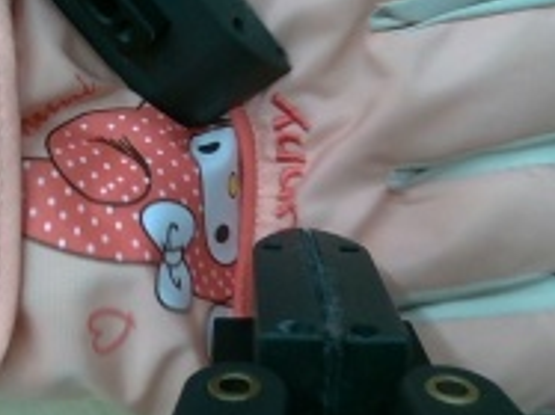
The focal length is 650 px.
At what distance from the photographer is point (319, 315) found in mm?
79

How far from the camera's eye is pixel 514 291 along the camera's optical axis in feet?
0.374

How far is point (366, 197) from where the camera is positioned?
11.2cm

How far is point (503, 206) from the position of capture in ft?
0.349

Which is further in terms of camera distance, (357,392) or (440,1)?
(440,1)

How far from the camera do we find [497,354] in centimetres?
10.5

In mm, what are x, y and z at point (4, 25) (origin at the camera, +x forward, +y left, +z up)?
(106, 46, 30)

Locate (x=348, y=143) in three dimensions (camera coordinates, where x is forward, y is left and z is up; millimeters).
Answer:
(106, -11, 10)

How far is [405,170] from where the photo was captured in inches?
4.53

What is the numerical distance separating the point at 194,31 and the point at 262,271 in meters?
0.042

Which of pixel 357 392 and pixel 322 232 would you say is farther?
pixel 322 232

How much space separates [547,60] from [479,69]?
0.010 meters

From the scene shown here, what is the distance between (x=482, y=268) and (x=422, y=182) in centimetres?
1.8

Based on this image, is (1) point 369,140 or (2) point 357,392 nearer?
(2) point 357,392

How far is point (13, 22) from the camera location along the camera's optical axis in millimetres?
108

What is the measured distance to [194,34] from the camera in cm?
10.6

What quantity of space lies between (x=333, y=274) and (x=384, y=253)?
0.023 metres

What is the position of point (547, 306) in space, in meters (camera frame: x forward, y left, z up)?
(0.108, -0.044, -0.016)

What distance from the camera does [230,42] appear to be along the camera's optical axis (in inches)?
4.18

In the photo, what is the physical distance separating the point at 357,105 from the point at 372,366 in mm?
47
